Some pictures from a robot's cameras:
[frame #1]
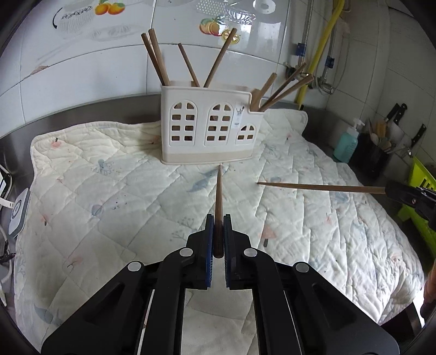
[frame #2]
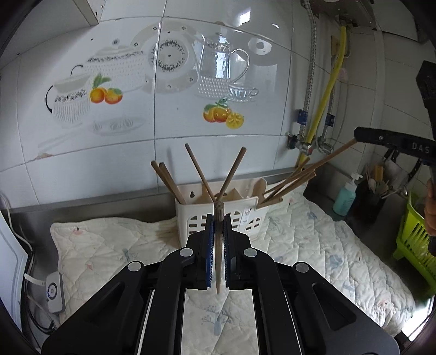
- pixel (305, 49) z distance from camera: 13 in
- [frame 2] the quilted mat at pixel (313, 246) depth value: 14 in
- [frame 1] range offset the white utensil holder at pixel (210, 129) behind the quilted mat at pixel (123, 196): 2 in
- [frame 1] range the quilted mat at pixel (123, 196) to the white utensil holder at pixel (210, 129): 7 in
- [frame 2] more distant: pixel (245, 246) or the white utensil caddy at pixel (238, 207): the white utensil caddy at pixel (238, 207)
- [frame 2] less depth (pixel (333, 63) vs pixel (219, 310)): pixel (219, 310)
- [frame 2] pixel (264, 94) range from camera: 14 in
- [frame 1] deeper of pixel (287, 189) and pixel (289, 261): pixel (287, 189)
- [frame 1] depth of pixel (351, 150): 17 in
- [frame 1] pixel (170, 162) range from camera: 12 in
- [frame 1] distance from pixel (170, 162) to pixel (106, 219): 6 in
